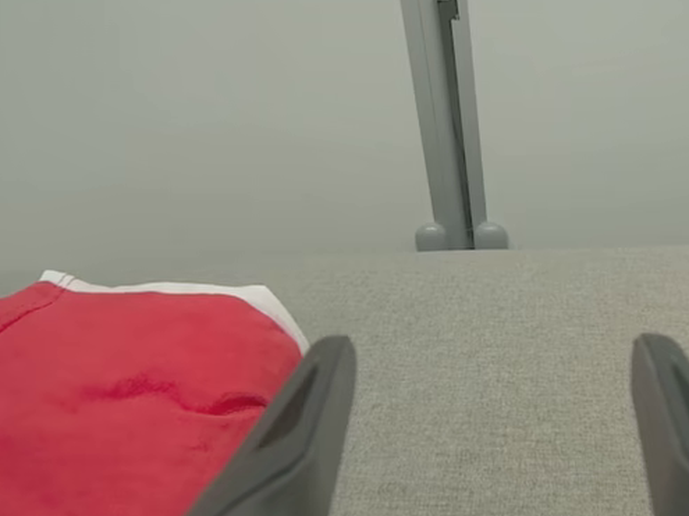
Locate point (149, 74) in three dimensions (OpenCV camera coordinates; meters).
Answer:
(-0.215, -0.207, 0.839)

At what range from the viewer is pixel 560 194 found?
0.759 meters

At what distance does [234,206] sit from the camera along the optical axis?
89.2 centimetres

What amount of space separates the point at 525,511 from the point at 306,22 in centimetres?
62.3

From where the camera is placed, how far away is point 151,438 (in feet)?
0.911

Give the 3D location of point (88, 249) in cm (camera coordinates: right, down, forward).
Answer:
(-33.1, -1.0, 98.6)

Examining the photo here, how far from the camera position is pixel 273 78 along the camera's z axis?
79.9cm

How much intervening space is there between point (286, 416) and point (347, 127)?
2.388 feet

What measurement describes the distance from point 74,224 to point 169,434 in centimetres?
75.5

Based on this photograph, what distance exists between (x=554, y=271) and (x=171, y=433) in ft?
0.825

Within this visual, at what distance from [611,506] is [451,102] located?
1.926 feet

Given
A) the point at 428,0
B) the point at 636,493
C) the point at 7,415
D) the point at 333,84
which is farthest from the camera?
the point at 333,84

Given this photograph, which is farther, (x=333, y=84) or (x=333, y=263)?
(x=333, y=84)

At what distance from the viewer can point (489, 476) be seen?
0.272m

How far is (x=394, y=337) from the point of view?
0.380 metres

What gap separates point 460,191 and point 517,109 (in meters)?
0.125

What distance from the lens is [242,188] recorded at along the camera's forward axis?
0.877m

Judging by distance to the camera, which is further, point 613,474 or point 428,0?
point 428,0

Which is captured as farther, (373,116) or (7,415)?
(373,116)

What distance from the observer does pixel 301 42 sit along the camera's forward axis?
77.1 cm

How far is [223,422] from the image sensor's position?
0.290 m

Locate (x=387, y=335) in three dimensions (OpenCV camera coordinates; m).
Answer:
(0.024, 0.043, 0.381)

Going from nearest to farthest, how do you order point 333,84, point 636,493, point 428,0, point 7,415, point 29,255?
point 636,493 → point 7,415 → point 428,0 → point 333,84 → point 29,255
